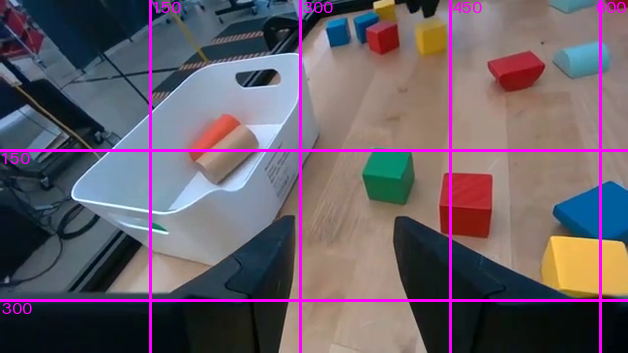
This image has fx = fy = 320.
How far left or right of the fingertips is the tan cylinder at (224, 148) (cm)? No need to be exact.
left 10
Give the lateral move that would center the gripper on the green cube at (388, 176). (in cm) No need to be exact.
right 4
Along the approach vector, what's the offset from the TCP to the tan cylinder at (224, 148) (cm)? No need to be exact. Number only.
21
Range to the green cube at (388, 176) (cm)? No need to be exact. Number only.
23
